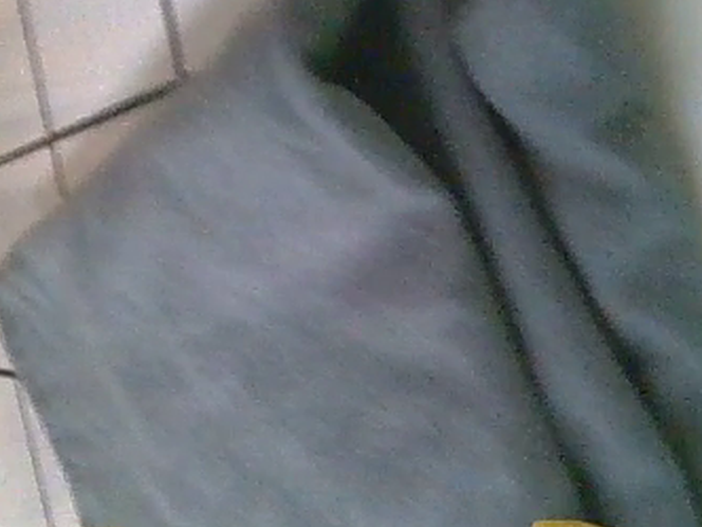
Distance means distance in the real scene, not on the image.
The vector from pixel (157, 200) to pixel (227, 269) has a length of 0.9 inches.
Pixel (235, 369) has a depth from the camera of 7.5 inches.
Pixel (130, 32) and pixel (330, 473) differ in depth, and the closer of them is pixel (330, 473).
